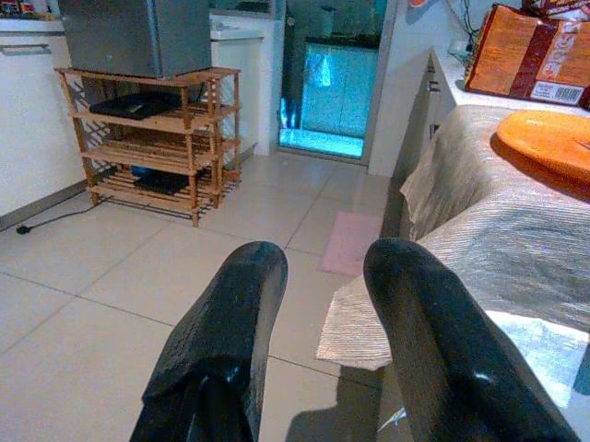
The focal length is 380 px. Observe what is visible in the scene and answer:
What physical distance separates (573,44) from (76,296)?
131.3 cm

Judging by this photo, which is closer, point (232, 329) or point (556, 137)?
point (232, 329)

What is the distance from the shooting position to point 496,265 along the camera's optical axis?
26.4cm

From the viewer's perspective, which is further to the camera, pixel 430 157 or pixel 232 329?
pixel 430 157

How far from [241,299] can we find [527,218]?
238mm

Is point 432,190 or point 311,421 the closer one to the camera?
point 432,190

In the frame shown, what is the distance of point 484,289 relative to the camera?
0.275 m

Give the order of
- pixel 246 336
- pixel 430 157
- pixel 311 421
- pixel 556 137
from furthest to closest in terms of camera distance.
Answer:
pixel 311 421
pixel 430 157
pixel 556 137
pixel 246 336

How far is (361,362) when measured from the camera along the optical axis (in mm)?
259

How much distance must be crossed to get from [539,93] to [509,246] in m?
0.473

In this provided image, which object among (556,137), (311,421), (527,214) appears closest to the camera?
(527,214)

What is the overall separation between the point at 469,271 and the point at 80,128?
158.3 centimetres

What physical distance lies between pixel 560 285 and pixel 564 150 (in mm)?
123

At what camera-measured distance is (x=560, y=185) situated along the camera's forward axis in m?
0.262

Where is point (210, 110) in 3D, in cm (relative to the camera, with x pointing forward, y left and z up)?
(146.9, 34.5, 43.5)

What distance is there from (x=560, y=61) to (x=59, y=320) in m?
1.273

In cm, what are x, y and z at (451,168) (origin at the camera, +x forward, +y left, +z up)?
(39.3, -16.0, 5.5)

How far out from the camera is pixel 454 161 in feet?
1.290

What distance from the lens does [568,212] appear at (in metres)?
0.238

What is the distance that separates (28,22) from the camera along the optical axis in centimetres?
122.7

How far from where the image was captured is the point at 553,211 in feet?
0.787

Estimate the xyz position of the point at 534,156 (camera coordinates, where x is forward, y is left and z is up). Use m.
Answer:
(0.283, -0.178, 0.049)

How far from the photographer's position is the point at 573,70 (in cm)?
56.8
